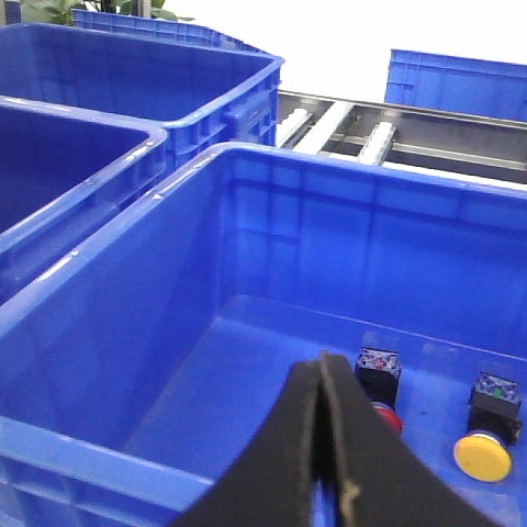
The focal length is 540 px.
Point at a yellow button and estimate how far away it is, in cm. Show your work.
Location: (482, 456)
Endpoints: (467, 473), (498, 442)
Size in the image = √((498 - 467)² + (473 - 442)²) = 44 px
True size ≈ 3.2 cm
Depth = focal length · true size / size in the image = 540 · 3.2 / 44 = 39.3 cm
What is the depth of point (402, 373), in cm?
45.3
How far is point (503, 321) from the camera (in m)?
0.459
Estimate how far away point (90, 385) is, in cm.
32.5
